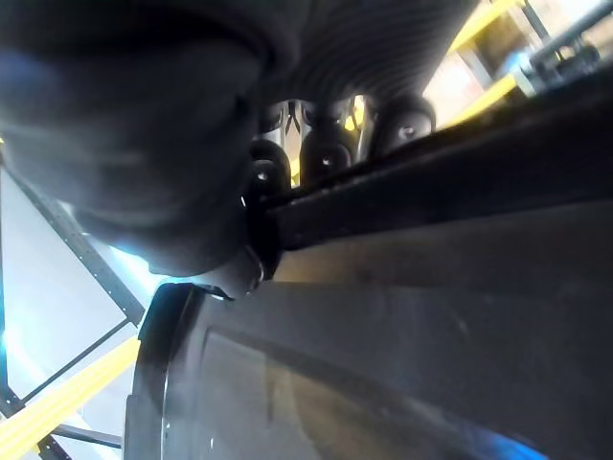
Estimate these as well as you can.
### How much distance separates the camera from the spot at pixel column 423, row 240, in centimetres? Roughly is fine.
Depth: 8cm.

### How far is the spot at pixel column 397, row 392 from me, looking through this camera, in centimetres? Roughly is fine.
Roughly 8cm from the viewpoint.

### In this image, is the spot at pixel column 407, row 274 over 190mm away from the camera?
No.

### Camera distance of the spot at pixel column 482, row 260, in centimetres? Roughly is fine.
7cm from the camera.

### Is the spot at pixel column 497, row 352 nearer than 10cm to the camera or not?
Yes.

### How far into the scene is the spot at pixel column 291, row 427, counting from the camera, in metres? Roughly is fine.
Around 0.11m.

